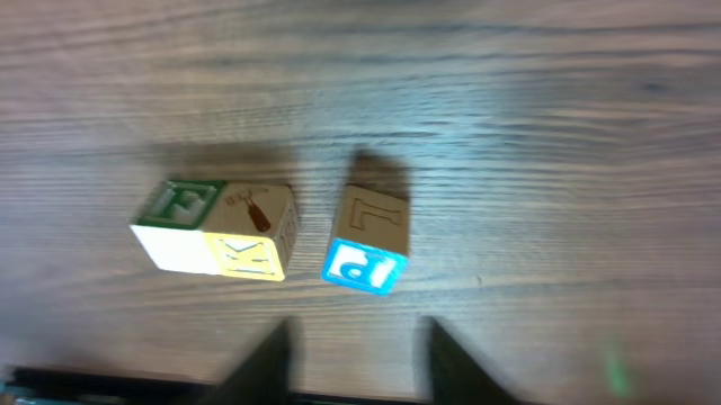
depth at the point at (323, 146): 14.3 centimeters
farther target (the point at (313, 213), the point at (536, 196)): the point at (313, 213)
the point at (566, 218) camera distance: 15.4 centimeters
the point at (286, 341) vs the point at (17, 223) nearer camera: the point at (286, 341)
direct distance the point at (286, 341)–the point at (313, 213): 9.8 centimeters
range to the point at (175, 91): 13.4 centimeters
